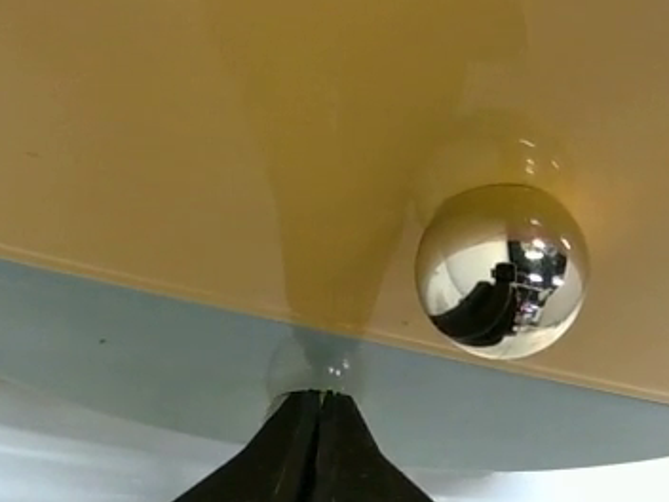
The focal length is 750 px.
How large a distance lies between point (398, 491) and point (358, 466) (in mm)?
11

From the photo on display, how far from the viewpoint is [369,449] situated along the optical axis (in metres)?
0.108

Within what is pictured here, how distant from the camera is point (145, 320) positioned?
13.6 centimetres

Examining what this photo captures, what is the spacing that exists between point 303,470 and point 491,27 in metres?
0.062

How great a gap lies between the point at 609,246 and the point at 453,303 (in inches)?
1.18

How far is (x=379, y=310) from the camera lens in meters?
0.128

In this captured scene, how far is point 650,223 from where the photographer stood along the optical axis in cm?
10.7

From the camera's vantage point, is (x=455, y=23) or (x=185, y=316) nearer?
(x=455, y=23)

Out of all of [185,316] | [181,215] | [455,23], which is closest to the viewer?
[455,23]

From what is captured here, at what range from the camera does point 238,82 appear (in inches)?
3.56

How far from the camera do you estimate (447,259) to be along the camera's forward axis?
0.314 feet

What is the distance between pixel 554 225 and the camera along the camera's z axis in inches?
3.69

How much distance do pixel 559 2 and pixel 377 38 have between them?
0.065 ft

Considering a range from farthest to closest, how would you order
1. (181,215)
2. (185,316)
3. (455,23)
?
(185,316), (181,215), (455,23)

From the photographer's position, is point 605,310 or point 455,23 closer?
point 455,23

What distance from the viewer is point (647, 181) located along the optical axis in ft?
0.328

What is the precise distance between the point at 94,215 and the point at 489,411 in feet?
0.316

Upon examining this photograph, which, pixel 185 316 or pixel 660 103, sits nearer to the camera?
pixel 660 103

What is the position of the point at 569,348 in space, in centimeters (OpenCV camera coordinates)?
(4.4, 1.8, 13.6)

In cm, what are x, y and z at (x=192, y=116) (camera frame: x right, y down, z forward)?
(-1.8, -1.7, 9.5)

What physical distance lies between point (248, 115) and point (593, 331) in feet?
0.245

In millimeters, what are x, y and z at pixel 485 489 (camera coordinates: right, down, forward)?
(50, 78, 237)

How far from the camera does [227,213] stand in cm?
11.0
